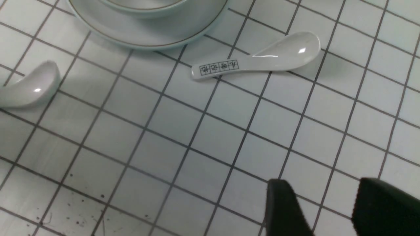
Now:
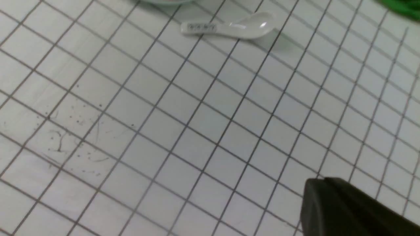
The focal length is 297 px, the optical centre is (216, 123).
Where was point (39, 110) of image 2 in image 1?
[28, 215]
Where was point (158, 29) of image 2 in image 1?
[163, 80]
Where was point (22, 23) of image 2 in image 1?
out of view
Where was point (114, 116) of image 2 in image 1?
[122, 208]
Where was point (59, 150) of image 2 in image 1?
out of view
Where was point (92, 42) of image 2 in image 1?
[81, 113]
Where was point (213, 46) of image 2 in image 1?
[238, 87]
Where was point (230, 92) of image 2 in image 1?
[269, 148]
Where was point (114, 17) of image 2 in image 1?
[105, 75]
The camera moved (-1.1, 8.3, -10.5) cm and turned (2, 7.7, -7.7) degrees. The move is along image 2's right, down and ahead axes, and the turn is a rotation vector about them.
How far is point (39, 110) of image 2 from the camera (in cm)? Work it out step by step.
In image 1: (28, 215)
Lens distortion: small
With the camera's turn undone = (28, 215) rotated by (-2, -7.7, 7.7) degrees = (-49, 205)
Parallax in y = 205 - 110 = 95 px
Pixels from centre = 205 - 123 = 82 px
Depth = (focal length * move down - pixels from centre * move ahead) / parallax = (297 * 8.3 - 82 * (-10.5)) / 95 = (2465.1 - (-861)) / 95 = 3326.1 / 95 = 35.0 cm
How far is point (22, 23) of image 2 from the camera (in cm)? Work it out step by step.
In image 1: out of view, so can't triangulate
Depth ~ 36.8 cm
